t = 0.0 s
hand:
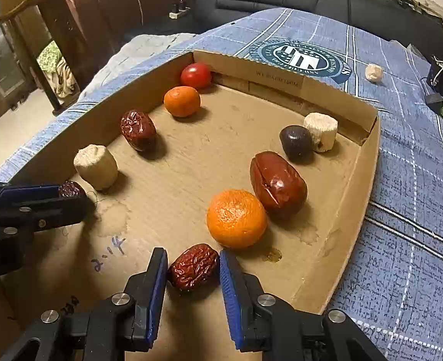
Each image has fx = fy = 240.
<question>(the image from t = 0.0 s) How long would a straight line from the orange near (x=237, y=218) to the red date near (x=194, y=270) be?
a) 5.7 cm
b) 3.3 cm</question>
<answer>b)</answer>
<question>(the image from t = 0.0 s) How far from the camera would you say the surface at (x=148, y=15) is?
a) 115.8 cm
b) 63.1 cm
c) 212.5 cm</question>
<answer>a)</answer>
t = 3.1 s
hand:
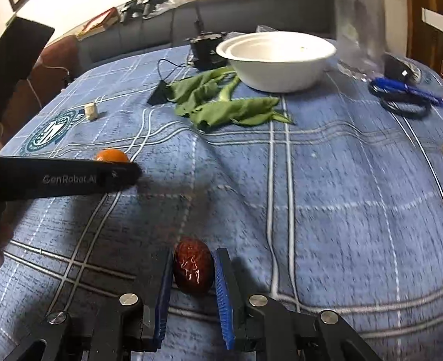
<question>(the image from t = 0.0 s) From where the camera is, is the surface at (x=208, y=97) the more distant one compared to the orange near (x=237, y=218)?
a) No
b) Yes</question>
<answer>b)</answer>
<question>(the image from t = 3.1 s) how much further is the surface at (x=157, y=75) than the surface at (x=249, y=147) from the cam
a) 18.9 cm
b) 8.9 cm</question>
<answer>a)</answer>
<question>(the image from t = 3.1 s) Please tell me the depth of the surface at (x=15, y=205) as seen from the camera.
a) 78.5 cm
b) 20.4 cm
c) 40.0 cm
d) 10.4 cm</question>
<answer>b)</answer>
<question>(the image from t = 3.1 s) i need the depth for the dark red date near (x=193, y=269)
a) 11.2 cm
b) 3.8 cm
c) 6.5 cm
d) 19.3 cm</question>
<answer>a)</answer>
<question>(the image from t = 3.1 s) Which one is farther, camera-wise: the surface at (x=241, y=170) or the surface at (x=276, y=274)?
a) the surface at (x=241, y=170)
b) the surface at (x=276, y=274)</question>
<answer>a)</answer>
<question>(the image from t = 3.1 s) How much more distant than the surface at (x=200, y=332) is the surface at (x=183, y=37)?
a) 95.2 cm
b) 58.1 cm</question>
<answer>a)</answer>
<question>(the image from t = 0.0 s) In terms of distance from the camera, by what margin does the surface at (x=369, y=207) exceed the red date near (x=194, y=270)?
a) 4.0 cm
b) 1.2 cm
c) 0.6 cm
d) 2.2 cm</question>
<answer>a)</answer>
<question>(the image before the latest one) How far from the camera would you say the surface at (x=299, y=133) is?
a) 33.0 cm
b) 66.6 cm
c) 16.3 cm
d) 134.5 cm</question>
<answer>c)</answer>
